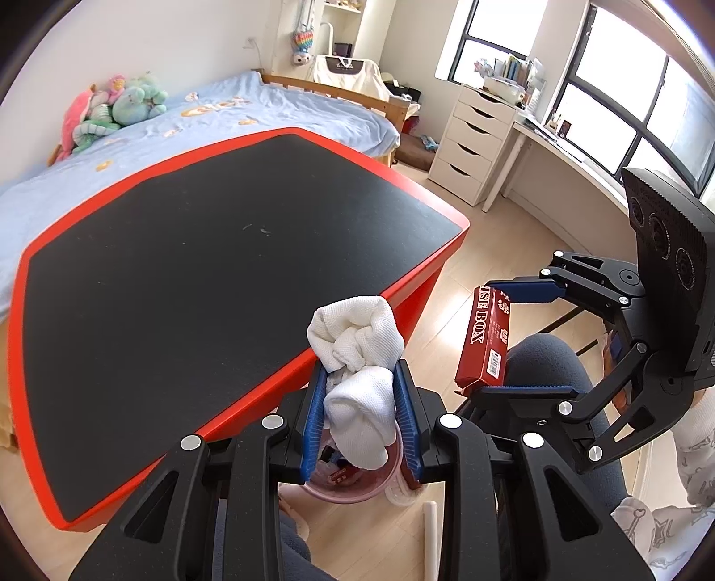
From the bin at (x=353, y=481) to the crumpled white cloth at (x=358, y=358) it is 576 mm.
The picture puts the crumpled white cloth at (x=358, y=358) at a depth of 103 mm.
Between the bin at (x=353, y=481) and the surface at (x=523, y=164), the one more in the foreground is the bin at (x=353, y=481).
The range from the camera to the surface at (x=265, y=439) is 67 mm.
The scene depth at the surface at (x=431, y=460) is 65 mm.
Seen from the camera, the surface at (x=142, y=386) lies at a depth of 176 mm.
